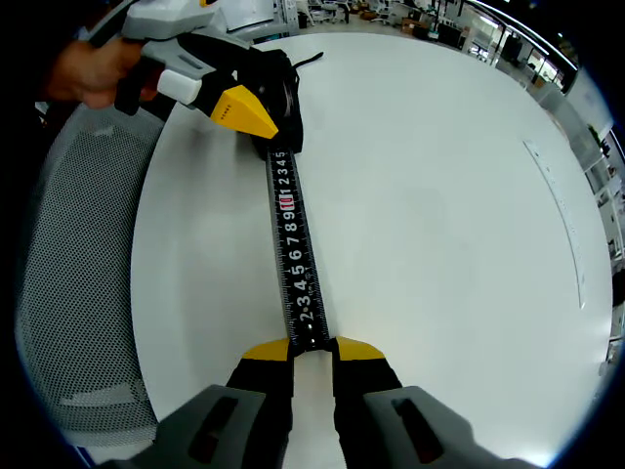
Q: How wide is the tape measure located at <303, 302> from the gripper's point of view?
A: 2.3 centimetres
Q: Camera-to-tape measure located at <303, 302> range?
A: 12.0 centimetres
